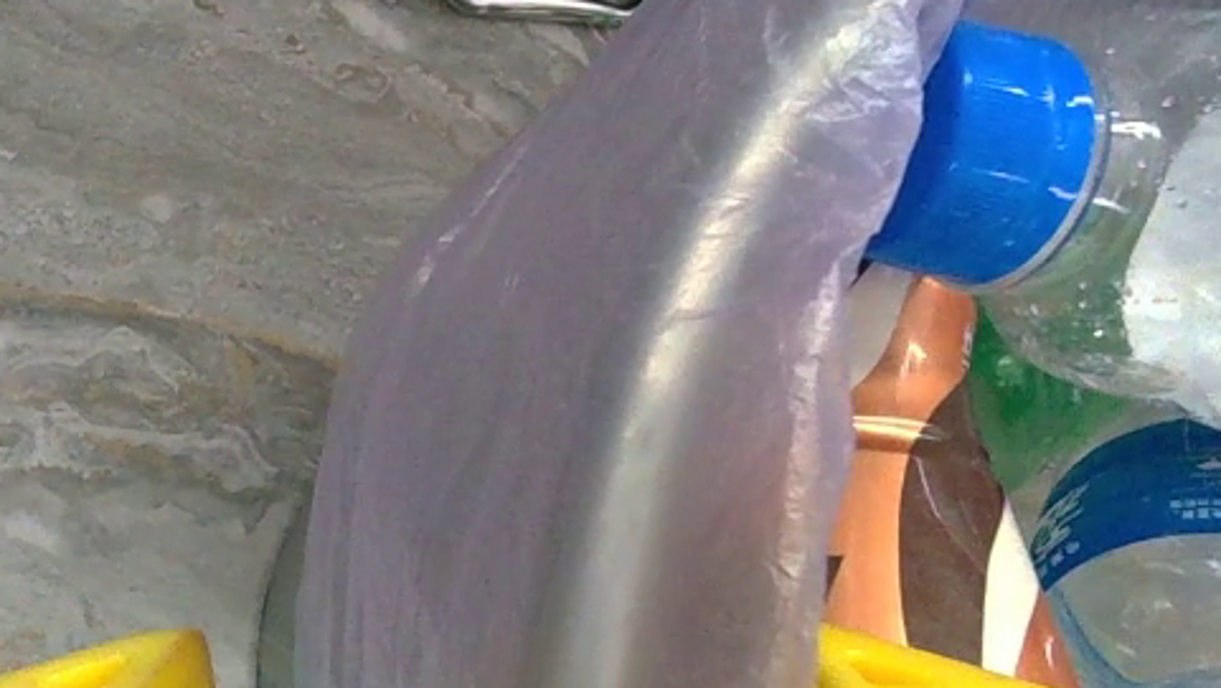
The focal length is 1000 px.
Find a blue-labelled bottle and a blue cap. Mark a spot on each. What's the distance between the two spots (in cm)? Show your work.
Blue-labelled bottle: at (1082, 189), depth ≈ 10.9 cm
Blue cap: at (998, 166), depth ≈ 10.7 cm
Offset across the image ≈ 1.1 cm
Depth offset = 10.9 - 10.7 = 0.2 cm
Total distance = √(offset across the image² + depth offset²) = √(1.1² + 0.2²) = 1.1 cm
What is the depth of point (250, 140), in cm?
36.7
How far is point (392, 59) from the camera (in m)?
0.395
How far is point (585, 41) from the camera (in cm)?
42.9
